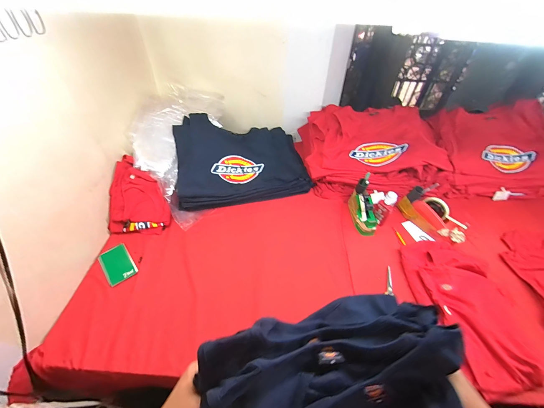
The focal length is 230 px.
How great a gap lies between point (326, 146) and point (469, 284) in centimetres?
67.9

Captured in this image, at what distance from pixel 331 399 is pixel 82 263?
805 mm

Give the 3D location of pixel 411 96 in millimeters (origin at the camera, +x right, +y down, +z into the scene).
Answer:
(1125, -863, 1876)

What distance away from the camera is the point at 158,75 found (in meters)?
1.066

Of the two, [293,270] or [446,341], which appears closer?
[446,341]

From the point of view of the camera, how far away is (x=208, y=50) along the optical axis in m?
0.977

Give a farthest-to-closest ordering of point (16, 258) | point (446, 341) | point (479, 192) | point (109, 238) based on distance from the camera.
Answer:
point (479, 192) → point (109, 238) → point (16, 258) → point (446, 341)

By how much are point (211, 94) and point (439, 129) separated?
3.378 ft

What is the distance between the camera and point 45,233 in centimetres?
61.7

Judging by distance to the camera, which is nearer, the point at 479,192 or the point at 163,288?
the point at 163,288

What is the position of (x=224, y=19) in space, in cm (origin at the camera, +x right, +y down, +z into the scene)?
(-18.1, -70.4, 88.8)

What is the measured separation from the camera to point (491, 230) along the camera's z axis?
908 millimetres

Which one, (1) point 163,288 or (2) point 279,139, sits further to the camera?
(2) point 279,139

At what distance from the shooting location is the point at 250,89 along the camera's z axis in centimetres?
106.5

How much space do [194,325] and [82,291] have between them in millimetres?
363

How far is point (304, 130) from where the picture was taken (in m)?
1.138

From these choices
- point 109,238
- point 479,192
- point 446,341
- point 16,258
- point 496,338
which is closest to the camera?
point 446,341

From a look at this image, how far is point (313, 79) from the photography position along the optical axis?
99.5 cm

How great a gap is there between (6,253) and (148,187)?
0.423 metres

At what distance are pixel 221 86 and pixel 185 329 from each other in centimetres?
98.6

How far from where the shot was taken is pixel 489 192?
0.989 meters

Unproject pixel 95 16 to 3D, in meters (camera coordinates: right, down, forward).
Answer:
(-0.561, -0.595, 0.741)

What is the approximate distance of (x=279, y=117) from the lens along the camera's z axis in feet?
3.689
